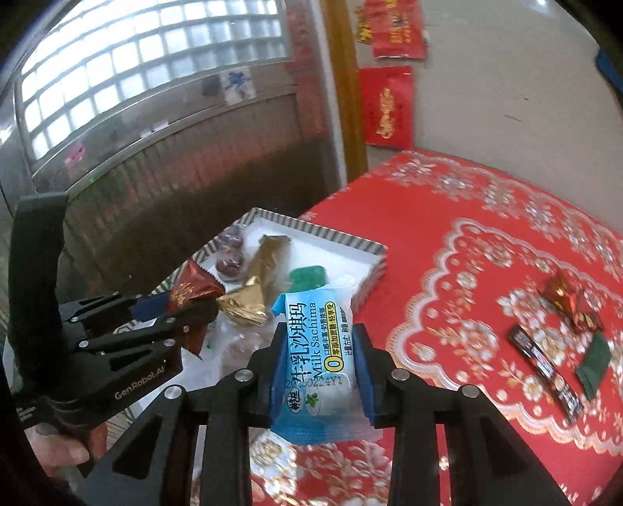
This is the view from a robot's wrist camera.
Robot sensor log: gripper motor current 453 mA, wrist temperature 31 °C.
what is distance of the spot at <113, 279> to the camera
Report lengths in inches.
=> 13.8 inches.
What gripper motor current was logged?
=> The logged gripper motor current was 453 mA.
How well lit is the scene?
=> It is lit well enough to see the objects clearly, with a bright area at the upper left.
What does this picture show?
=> A black gripper holds a blue-and-white packaged snack over a table with a red floral tablecloth, a tray and other wrapped sweets.
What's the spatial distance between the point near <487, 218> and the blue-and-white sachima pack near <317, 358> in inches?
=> 15.3 inches.
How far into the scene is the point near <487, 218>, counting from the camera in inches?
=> 12.9 inches.
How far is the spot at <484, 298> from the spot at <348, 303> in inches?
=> 8.2 inches.
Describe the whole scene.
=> A black gripper grasps a blue-and-white snack packet above a table covered with a red cloth with a pale floral pattern. A white tray with a striped rim holds wrapped sweets, and more wrapped pieces lie on the cloth to the right. Red packets with gold designs are visible in the background.
